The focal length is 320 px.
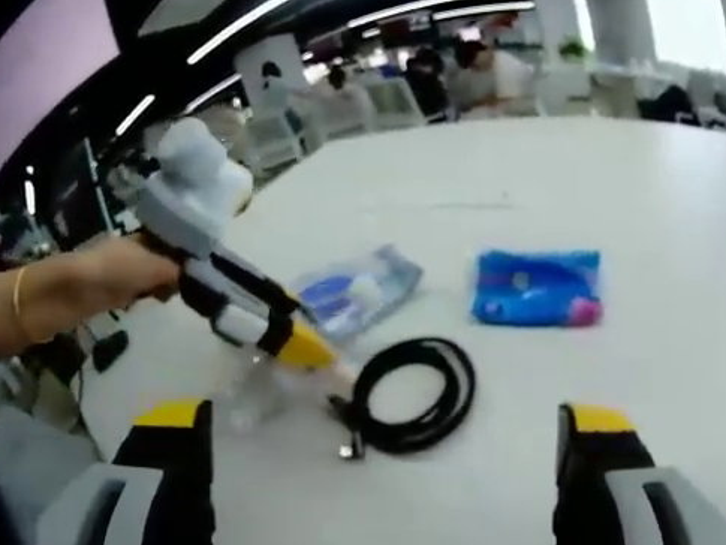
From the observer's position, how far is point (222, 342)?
38.2cm

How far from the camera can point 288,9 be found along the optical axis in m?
3.925

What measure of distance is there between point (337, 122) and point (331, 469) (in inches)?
118.25

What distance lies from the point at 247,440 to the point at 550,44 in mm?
5949

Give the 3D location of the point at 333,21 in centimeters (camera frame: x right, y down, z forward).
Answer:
(-60.0, -441.9, 430.3)

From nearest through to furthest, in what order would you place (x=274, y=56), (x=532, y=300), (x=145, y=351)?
(x=532, y=300) < (x=145, y=351) < (x=274, y=56)

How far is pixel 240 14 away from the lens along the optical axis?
3.163 m

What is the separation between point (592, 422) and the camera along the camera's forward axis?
0.237ft

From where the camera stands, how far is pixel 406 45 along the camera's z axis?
103.70 inches

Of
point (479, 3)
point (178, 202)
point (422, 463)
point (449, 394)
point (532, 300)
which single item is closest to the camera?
point (178, 202)

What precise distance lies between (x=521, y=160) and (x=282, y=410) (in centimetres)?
60.1

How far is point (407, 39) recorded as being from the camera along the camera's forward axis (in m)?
2.589

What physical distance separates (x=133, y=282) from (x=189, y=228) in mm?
54

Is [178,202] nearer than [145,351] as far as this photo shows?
Yes

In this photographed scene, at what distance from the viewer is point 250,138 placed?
283.7cm

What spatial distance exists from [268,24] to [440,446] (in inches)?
246.14

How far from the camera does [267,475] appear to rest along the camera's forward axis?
0.719 feet

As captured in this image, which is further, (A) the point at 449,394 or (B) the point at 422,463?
(A) the point at 449,394

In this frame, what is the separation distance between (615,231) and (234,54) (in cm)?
646.7

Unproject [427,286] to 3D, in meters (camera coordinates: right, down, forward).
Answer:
(0.072, 0.016, 0.352)

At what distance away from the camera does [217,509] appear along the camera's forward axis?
7.73 inches

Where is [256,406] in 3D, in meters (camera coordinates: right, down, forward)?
(-0.107, 0.133, 0.284)
